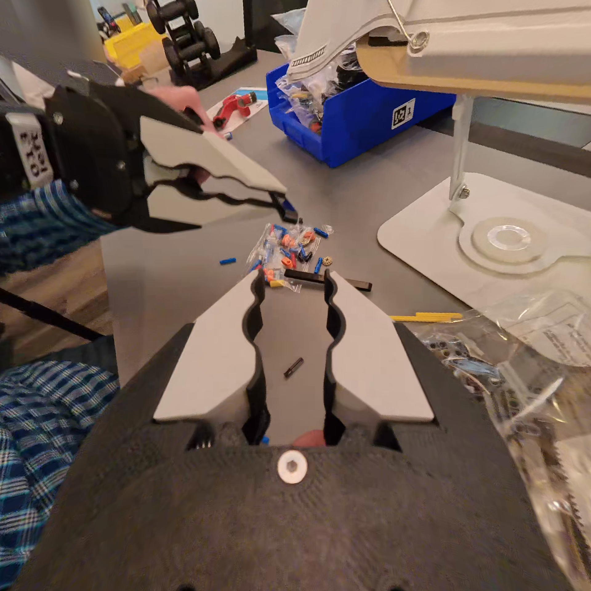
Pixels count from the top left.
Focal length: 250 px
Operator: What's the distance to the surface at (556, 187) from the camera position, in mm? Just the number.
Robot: 285
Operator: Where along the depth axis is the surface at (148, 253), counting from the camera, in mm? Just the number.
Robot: 415
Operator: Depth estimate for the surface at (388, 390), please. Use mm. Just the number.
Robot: 69
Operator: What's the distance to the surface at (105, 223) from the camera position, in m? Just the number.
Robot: 0.271
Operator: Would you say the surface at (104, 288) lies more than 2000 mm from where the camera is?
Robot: no
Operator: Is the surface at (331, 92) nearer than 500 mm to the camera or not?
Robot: yes
